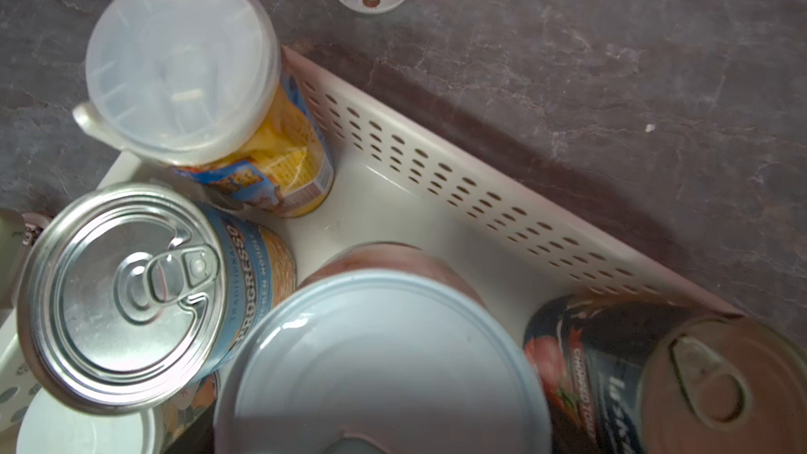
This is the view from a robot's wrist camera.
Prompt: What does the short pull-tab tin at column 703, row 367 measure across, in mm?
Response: 22 millimeters

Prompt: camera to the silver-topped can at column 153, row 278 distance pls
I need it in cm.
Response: 14.5 centimeters

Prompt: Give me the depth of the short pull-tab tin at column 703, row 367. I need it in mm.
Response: 131 millimeters

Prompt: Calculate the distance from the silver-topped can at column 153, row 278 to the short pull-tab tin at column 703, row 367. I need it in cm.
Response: 21.8 centimeters

